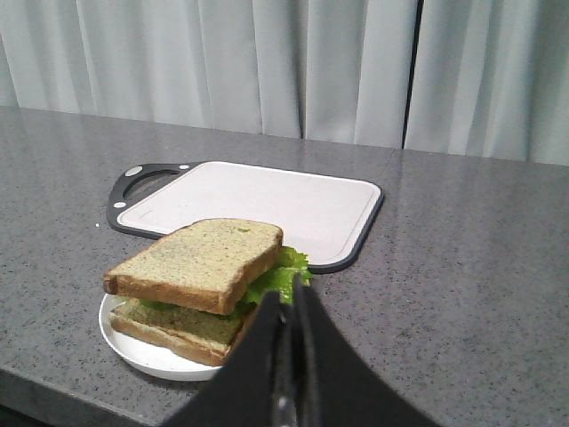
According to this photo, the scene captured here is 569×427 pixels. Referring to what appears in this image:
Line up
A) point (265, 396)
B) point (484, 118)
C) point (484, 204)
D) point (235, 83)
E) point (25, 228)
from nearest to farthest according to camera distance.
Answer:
point (265, 396), point (25, 228), point (484, 204), point (484, 118), point (235, 83)

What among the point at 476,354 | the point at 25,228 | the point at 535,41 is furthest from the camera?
the point at 535,41

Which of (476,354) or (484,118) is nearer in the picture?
(476,354)

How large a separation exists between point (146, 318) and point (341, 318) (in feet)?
0.553

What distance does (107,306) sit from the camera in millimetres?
385

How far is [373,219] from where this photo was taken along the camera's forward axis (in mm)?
559

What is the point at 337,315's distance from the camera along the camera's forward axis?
396 millimetres

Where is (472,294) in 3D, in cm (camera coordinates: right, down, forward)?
(18.3, 8.7, 42.2)

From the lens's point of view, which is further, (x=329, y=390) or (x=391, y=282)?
(x=391, y=282)

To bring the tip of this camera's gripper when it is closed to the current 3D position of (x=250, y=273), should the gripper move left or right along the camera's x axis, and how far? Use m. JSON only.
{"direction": "left", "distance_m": 0.028}

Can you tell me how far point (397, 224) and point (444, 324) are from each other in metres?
0.184

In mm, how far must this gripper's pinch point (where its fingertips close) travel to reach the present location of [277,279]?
265

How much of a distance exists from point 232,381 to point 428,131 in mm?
782

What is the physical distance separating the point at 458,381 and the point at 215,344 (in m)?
0.183

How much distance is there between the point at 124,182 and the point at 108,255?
0.579 feet

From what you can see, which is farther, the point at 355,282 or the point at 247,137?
the point at 247,137

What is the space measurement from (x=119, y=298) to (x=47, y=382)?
82 millimetres

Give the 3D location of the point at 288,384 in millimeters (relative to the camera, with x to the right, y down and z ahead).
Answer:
(1, 38, 92)

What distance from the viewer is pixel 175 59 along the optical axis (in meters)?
0.912

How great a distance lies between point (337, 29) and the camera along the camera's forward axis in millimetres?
774

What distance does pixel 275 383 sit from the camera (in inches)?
2.94

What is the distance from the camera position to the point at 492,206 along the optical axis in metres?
0.592

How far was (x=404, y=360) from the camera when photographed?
0.348 meters

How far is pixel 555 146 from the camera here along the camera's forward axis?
0.726 metres

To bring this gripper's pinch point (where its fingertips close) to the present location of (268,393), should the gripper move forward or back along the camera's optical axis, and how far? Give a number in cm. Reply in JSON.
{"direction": "back", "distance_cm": 4.7}

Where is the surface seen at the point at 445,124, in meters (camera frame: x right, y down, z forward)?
(0.291, -0.139, 0.779)

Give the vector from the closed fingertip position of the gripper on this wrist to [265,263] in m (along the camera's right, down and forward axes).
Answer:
(-0.017, 0.019, 0.252)
